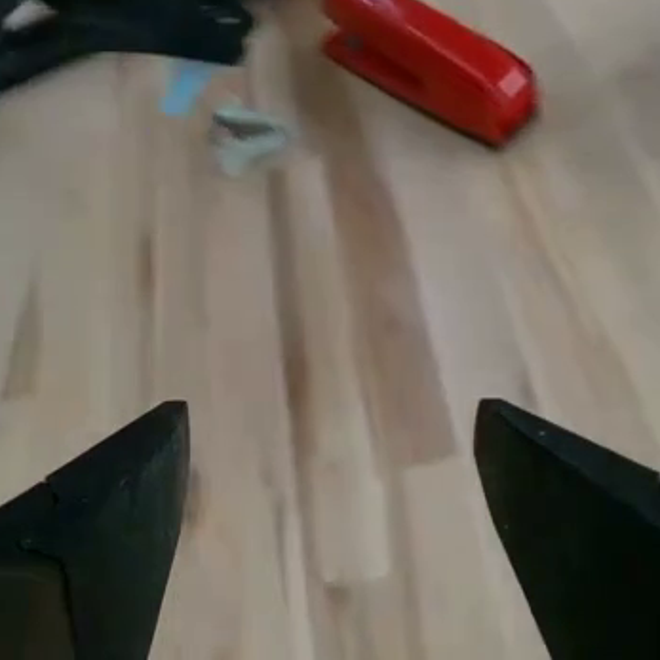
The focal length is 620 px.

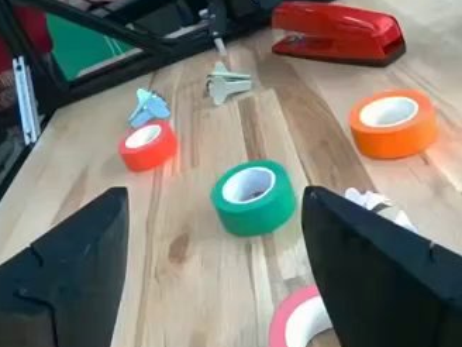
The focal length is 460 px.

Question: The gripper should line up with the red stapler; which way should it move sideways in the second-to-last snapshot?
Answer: Right.

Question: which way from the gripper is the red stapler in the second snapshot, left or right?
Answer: Right.

